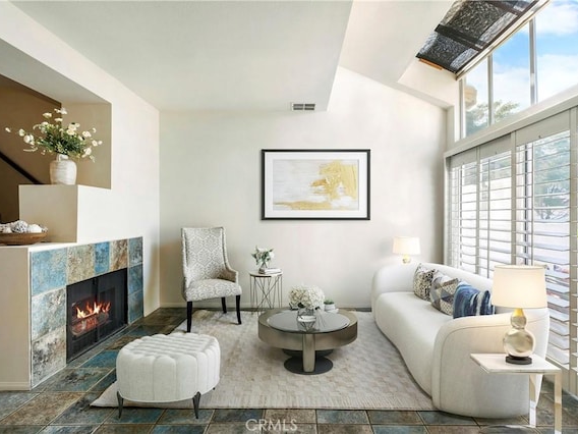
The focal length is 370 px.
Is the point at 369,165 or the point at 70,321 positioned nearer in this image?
the point at 70,321

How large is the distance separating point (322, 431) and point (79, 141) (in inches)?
130

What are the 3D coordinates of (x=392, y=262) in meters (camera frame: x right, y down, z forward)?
(1.50, 0.66, 5.27)

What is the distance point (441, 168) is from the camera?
207 inches

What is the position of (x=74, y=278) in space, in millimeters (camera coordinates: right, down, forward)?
(-1950, 561, 3402)

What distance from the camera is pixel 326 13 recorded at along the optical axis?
285 centimetres

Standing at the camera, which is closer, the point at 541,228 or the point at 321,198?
the point at 541,228

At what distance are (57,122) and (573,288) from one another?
4796 millimetres

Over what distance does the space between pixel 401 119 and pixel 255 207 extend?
8.08 feet

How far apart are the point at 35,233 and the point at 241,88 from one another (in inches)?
103

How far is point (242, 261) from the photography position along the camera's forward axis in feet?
17.5

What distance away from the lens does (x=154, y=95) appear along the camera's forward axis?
4664 millimetres

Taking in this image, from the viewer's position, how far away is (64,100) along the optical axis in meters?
4.04

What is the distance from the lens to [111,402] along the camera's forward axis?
2.62m

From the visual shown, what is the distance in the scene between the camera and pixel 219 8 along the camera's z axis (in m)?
2.80

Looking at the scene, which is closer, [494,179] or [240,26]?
[240,26]

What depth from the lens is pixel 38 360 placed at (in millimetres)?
2930

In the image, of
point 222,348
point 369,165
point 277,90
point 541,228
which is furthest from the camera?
point 369,165

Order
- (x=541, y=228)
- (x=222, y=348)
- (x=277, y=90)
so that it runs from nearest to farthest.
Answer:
(x=541, y=228), (x=222, y=348), (x=277, y=90)

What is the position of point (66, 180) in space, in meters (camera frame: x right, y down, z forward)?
(-2.09, -0.34, 3.52)

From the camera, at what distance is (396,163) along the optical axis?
5.28 m

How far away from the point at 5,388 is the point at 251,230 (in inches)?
124

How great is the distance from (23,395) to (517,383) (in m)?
3.47
